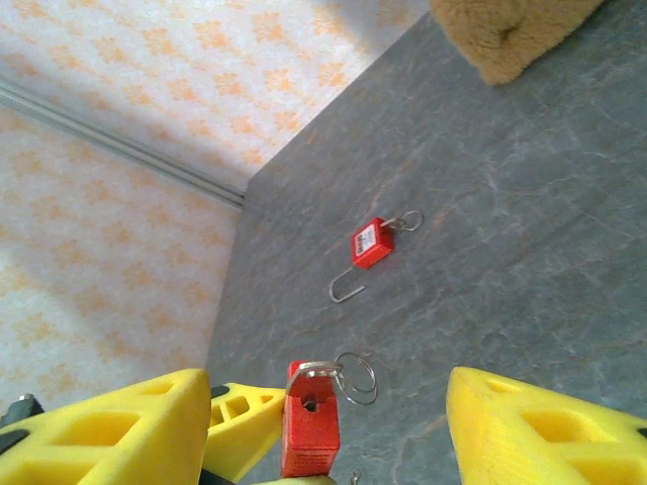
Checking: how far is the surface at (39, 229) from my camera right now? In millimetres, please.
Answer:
Approximately 709 mm
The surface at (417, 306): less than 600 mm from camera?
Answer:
Yes
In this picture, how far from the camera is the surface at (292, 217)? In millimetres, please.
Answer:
Approximately 655 mm
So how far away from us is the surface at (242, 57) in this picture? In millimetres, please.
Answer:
Approximately 644 mm
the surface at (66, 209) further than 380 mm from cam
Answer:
Yes
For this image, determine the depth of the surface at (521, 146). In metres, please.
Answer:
Approximately 0.33 m
